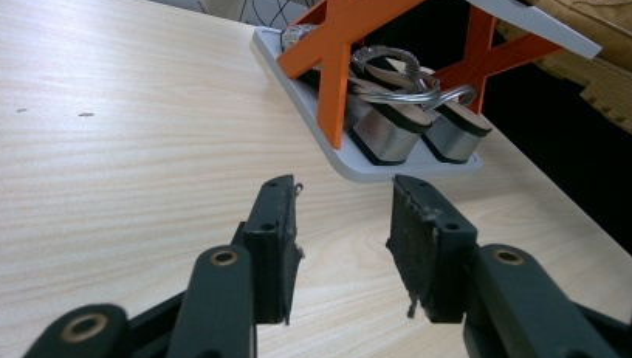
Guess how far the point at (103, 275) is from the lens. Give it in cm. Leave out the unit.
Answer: 16.3
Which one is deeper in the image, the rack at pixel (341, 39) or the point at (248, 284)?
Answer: rack at pixel (341, 39)
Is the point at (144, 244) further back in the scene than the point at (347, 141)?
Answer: no
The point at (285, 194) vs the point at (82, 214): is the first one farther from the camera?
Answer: no
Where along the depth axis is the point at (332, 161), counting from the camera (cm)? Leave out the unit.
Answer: 30.6
